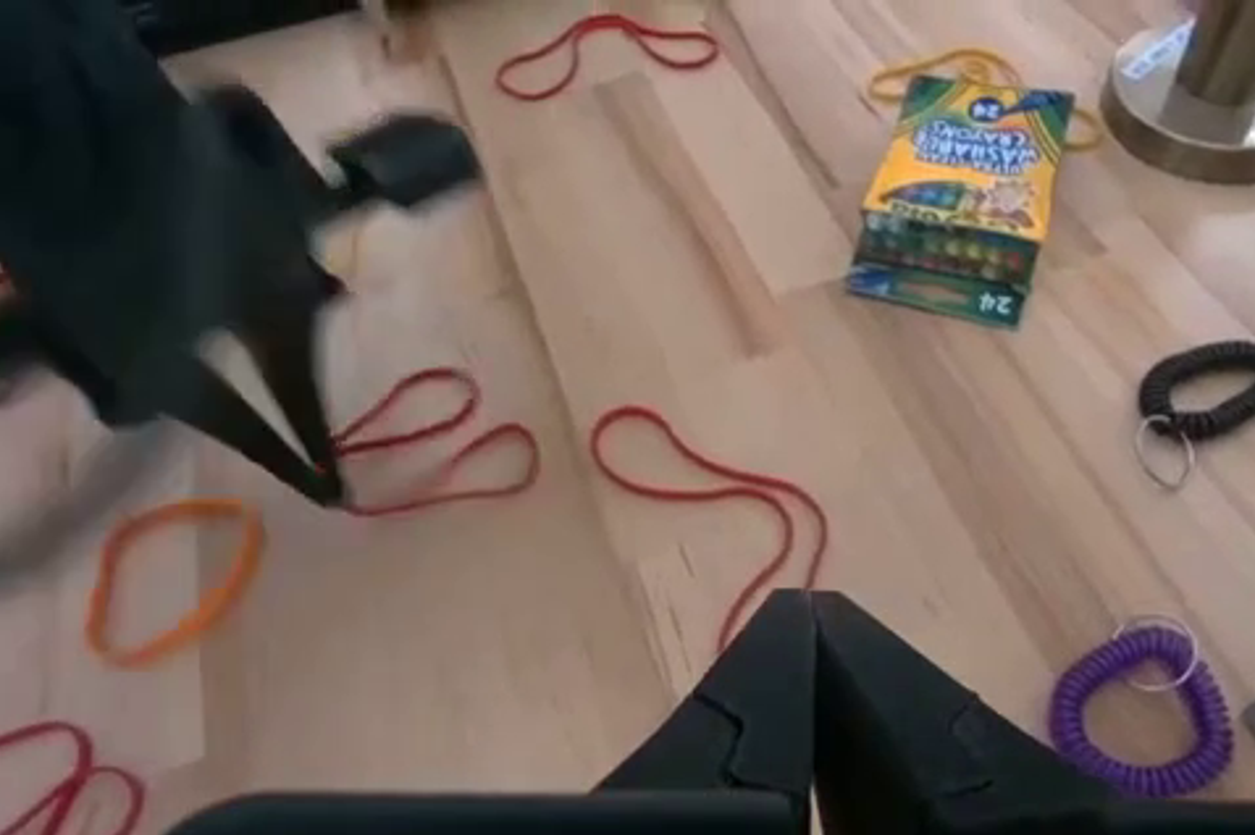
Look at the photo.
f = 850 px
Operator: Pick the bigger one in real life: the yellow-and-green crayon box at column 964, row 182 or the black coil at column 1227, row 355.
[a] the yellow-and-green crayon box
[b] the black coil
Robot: [a]
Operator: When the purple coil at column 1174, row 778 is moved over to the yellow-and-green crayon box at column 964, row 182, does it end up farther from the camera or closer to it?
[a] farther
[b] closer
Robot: [a]
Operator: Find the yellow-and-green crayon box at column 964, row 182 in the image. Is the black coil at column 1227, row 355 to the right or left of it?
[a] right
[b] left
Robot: [a]
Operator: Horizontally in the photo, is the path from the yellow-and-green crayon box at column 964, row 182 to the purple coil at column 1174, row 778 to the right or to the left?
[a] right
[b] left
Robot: [a]
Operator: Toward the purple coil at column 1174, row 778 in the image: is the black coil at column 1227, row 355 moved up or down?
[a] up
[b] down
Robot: [b]
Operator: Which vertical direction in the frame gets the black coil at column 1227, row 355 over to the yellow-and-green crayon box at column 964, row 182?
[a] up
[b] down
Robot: [a]
